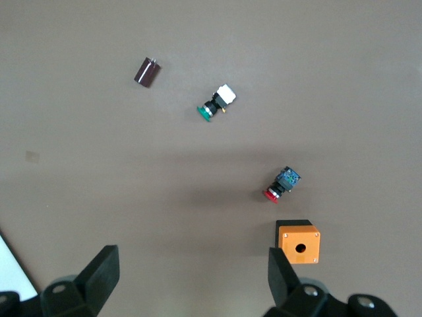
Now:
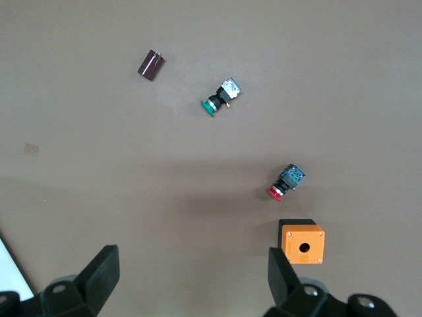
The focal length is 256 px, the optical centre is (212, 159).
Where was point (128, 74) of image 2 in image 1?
[125, 81]
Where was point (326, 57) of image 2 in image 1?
[320, 61]
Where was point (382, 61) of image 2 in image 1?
[376, 63]
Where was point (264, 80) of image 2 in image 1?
[259, 85]
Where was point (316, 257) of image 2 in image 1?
[312, 257]
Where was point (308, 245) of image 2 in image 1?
[304, 245]
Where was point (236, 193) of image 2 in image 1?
[233, 196]
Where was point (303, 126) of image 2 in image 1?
[298, 129]
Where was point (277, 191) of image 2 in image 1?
[273, 193]
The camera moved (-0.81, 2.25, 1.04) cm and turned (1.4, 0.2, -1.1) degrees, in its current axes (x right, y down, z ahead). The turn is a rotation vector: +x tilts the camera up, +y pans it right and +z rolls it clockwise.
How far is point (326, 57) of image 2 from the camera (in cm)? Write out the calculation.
Same point in image 1: (320, 61)
Lens distortion: small
With the camera's turn undone = (320, 61) rotated by (-1.4, -0.2, 1.1) degrees = (320, 70)
Shift in y = 70 - 57 = 13 px
Pixels from centre = 70 - 159 = -89 px
Depth = (focal length * move down - pixels from centre * move ahead) / shift = (256 * 2.25 - (-89) * 1.04) / 13 = (576 - (-92.56)) / 13 = 668.56 / 13 = 51.4 cm
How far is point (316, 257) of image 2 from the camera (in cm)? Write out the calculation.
Same point in image 1: (312, 257)
Lens distortion: small
With the camera's turn undone = (312, 257) rotated by (-1.4, -0.2, 1.1) degrees = (310, 266)
Shift in y = 266 - 257 = 9 px, too small to triangulate
Estimated depth: about 52.1 cm
